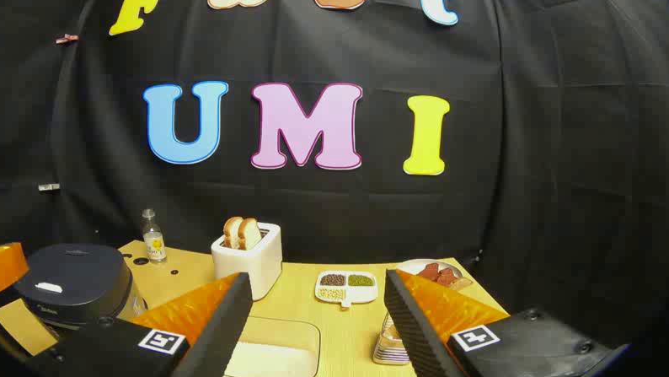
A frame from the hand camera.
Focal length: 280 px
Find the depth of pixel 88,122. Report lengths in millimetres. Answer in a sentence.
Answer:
From the viewpoint of this photo, pixel 88,122 is 646 mm away.
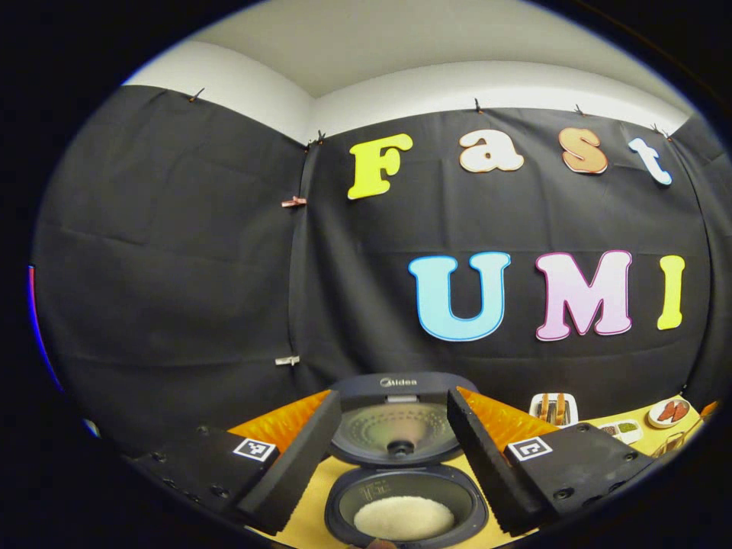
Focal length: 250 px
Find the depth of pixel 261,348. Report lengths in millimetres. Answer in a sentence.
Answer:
From the viewpoint of this photo, pixel 261,348 is 823 mm away.
